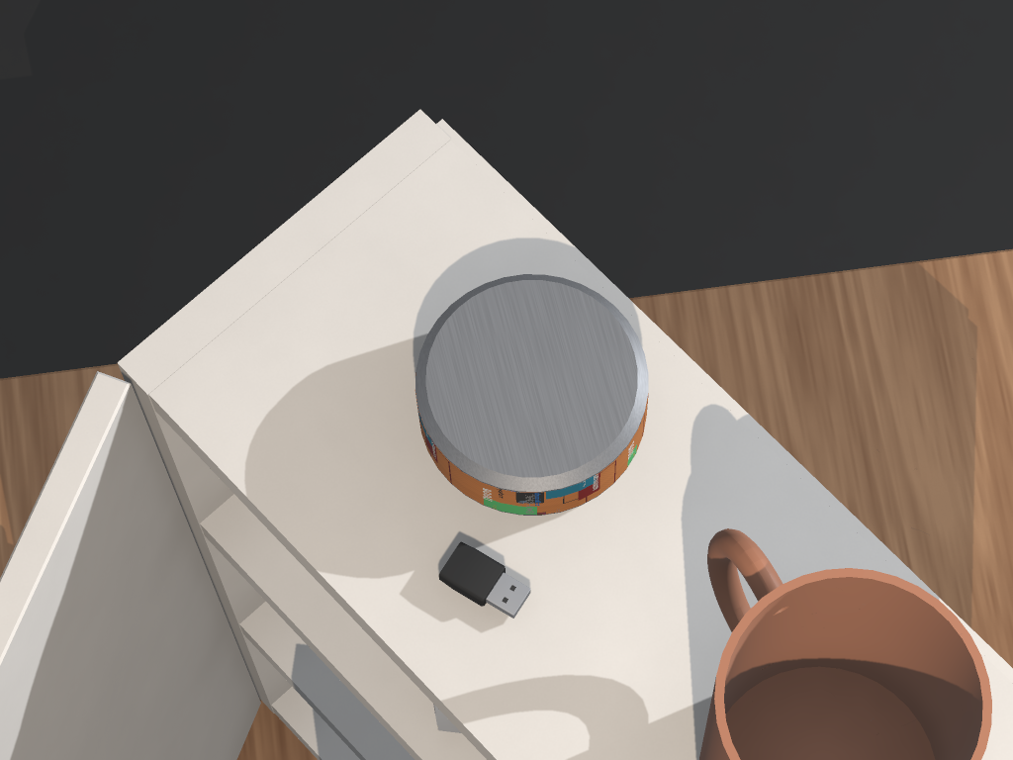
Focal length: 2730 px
> Compute the depth of the plug at (483, 580) in camera coordinates. Answer in centimetres. Reply in plain English.
Looks like 99 cm.
> Find which of the mug at (839, 667) and the point at (220, 662) lies farther from the camera. Reply in plain English.
The more distant is the point at (220, 662).
> i need the depth for the point at (235, 637)
Answer in centimetres. Reply in plain English.
About 136 cm from the camera.
> In this picture, how far from the camera is the can at (532, 394) (centimetres)? Reply in plain English.
Maybe 99 cm.
> If I'm looking through this camera, how far away is the point at (233, 507) (centimetres)? Reply in plain English.
117 cm from the camera.
> What's the camera depth reading for the point at (382, 85) (centimetres)? Reply in plain English.
The point at (382, 85) sits about 247 cm away.
> In this picture, how far from the camera is the point at (532, 290) (centimetres)? Reply in plain English.
It's about 100 cm away.
> the depth at the point at (652, 336) (centimetres)? Reply in plain English.
Its depth is about 103 cm.
